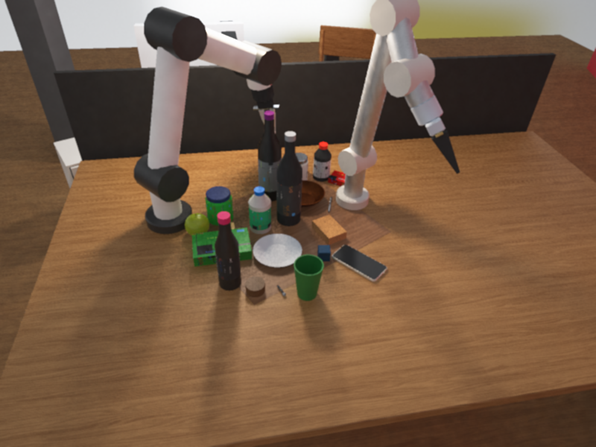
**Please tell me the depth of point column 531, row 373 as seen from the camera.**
1018 mm

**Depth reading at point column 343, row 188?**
1505 mm

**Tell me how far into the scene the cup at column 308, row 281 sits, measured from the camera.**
1109 mm

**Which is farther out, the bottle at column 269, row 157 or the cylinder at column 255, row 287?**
the bottle

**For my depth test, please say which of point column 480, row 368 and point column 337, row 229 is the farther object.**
point column 337, row 229

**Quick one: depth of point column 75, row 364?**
1004 mm

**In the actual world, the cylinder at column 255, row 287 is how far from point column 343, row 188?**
515 mm

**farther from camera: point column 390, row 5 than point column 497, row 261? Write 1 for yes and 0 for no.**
0

